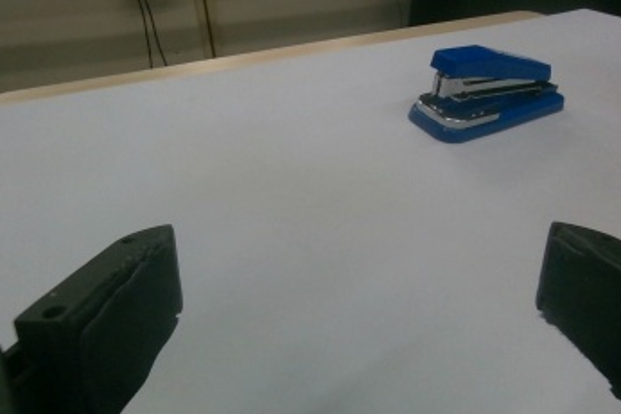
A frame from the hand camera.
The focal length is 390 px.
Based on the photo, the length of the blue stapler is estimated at 11.4 centimetres.
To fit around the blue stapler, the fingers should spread 6.5 centimetres.
